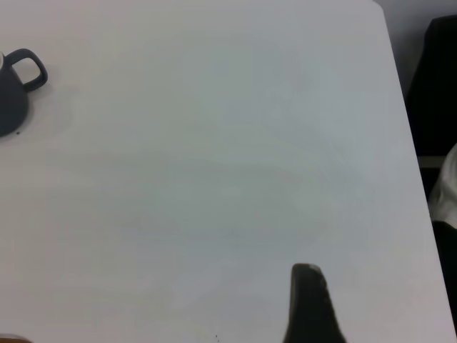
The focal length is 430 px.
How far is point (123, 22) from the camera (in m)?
0.657
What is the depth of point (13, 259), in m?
0.465
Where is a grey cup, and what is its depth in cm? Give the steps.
Position in the image: (11, 89)
Endpoints: (23, 48), (23, 121)
Size in the image = 121 - 48 = 73 px
Physical size ≈ 8.8 cm
Depth = focal length × physical size / size in the image = 430 × 8.8 / 73 = 51.8 cm
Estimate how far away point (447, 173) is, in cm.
80.8
